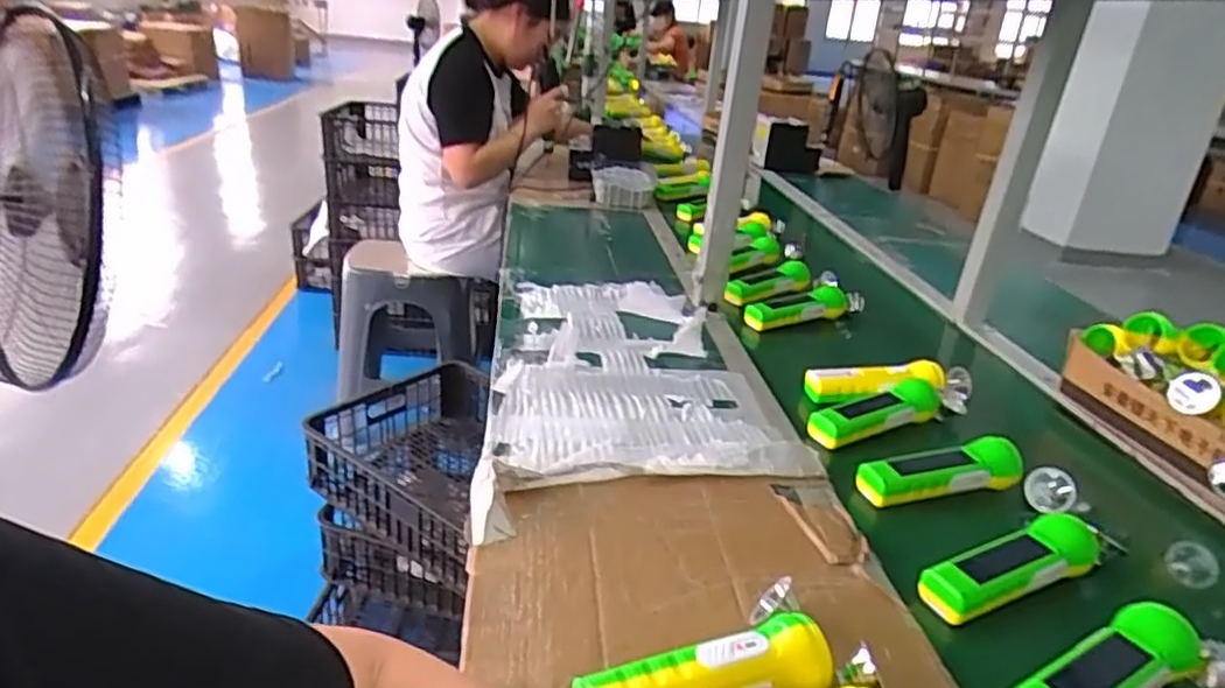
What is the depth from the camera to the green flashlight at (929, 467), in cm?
72.1
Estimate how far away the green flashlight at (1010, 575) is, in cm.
59.5
